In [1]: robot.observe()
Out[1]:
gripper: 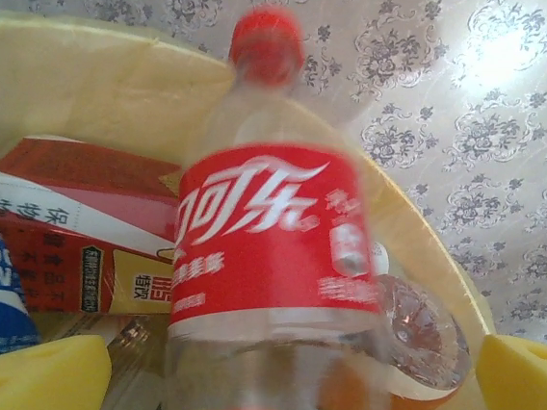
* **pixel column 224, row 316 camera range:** 9.5 centimeters
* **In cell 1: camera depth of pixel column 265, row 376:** 8.9 centimeters
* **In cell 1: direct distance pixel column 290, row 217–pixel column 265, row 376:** 4.2 centimeters
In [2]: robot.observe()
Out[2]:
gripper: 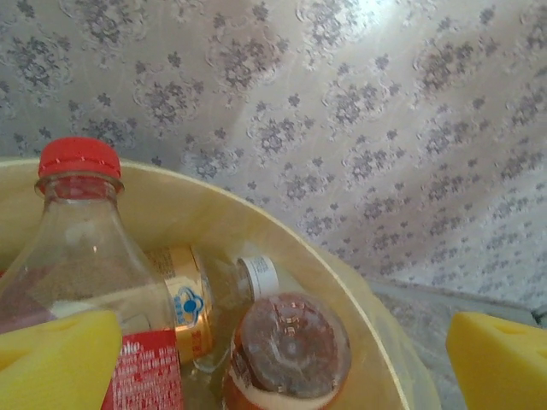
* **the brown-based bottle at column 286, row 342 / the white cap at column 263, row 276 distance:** 4.9 centimeters
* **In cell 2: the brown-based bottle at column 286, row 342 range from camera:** 15.8 centimeters
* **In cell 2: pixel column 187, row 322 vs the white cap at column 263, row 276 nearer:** pixel column 187, row 322
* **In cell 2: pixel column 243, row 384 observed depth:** 15.1 centimeters
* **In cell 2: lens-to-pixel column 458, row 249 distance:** 54.1 centimeters
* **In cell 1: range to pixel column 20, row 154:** 15.2 centimeters
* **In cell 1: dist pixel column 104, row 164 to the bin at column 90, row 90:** 3.6 centimeters
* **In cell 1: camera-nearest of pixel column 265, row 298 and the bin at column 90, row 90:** pixel column 265, row 298
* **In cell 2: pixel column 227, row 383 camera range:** 16.9 centimeters
